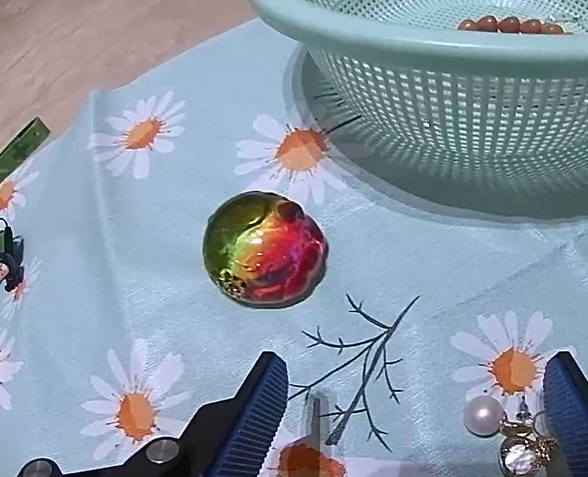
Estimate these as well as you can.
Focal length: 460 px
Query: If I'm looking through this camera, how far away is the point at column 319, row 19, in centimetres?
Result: Maybe 12.8 centimetres.
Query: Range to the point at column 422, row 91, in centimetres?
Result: Depth: 13.6 centimetres.
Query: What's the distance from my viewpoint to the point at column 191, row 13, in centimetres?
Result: Somewhere near 31.4 centimetres.
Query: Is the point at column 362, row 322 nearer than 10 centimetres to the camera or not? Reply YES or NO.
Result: NO
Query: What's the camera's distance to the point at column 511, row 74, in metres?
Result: The camera is 0.105 metres from the point at column 511, row 74.
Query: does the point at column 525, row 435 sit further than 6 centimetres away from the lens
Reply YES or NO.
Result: YES
